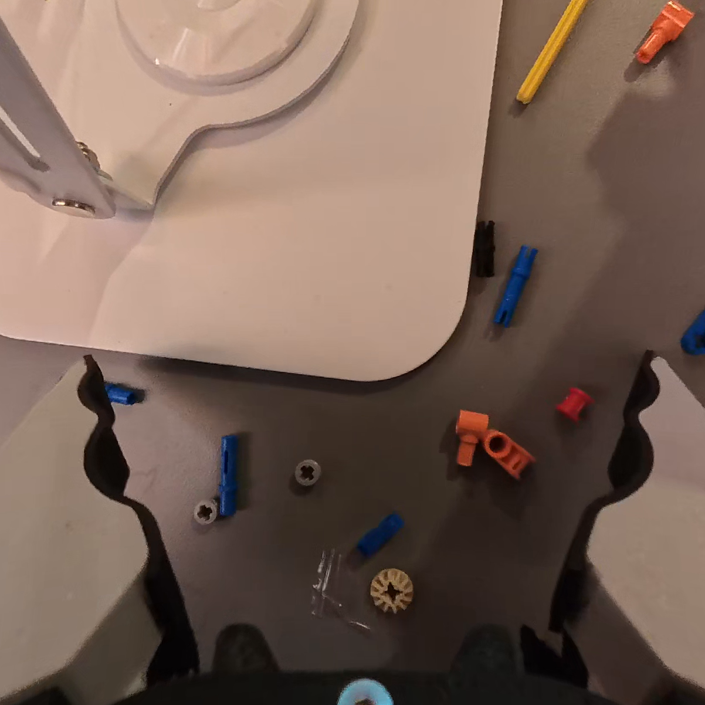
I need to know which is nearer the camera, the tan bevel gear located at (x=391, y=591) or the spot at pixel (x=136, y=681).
spot at pixel (x=136, y=681)
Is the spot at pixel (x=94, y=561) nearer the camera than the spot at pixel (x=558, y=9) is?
Yes
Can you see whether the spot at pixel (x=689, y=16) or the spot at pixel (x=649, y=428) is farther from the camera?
spot at pixel (x=689, y=16)
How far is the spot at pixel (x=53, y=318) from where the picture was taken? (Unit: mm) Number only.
155
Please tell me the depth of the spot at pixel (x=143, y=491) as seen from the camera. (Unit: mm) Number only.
151
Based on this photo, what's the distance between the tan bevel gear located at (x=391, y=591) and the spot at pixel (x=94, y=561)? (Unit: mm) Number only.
95
